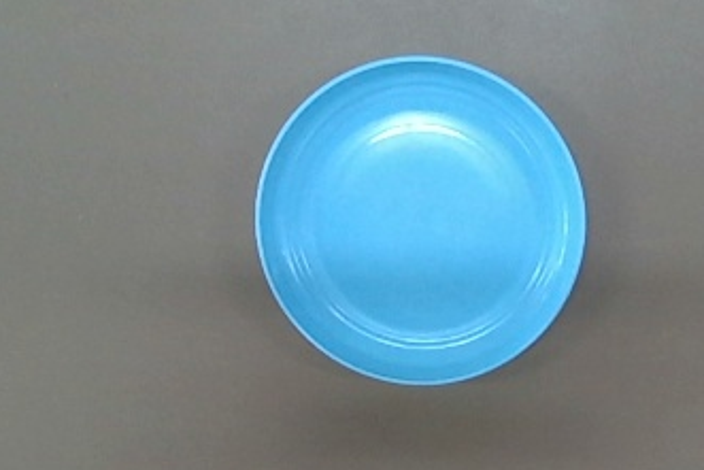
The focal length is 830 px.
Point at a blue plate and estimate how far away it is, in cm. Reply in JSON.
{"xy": [422, 207], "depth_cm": 50.7}
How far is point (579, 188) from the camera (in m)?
0.479
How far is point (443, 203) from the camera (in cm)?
50.5
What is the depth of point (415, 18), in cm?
48.4
